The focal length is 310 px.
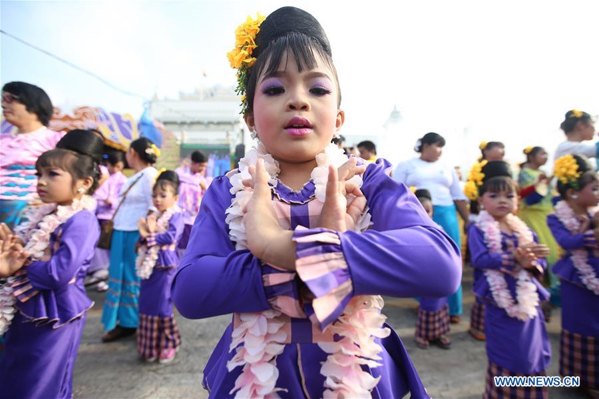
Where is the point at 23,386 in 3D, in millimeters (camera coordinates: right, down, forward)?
(-1592, 1075, 1809)

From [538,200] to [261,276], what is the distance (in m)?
4.94

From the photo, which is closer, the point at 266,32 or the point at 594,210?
the point at 266,32

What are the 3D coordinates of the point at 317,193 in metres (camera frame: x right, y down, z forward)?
(0.06, -0.02, 1.01)

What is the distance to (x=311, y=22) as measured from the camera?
1159 millimetres

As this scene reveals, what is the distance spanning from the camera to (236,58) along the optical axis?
3.92ft

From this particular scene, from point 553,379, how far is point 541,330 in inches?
27.9

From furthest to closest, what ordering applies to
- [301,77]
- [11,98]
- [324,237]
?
[11,98], [301,77], [324,237]

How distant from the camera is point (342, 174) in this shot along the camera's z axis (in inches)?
35.6

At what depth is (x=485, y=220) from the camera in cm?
267

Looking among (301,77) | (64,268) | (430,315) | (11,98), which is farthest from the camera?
(430,315)

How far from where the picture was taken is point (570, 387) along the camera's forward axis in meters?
2.69

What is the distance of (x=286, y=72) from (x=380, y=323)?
84cm

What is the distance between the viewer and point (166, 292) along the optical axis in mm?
3244

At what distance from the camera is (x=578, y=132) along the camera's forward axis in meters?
3.83

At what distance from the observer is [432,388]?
2646 millimetres

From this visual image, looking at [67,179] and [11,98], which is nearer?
[67,179]

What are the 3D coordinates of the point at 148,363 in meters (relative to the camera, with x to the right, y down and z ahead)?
(-1.50, 1.63, 3.12)

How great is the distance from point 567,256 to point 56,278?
3.94 meters

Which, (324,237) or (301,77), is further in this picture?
(301,77)

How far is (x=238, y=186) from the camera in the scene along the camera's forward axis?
3.46 feet

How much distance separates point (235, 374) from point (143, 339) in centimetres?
274

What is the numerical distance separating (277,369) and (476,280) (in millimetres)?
2548
